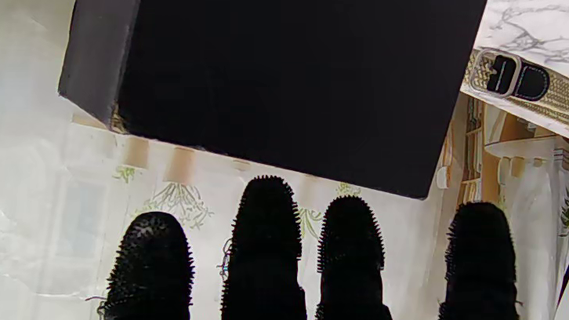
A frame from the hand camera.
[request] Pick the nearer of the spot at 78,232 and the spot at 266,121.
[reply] the spot at 266,121
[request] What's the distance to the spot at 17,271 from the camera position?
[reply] about 53.1 centimeters
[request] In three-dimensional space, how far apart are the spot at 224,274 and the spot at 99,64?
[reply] about 52.5 centimeters
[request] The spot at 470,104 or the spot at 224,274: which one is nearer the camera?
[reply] the spot at 224,274
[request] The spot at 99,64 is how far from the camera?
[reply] about 15.9 centimeters
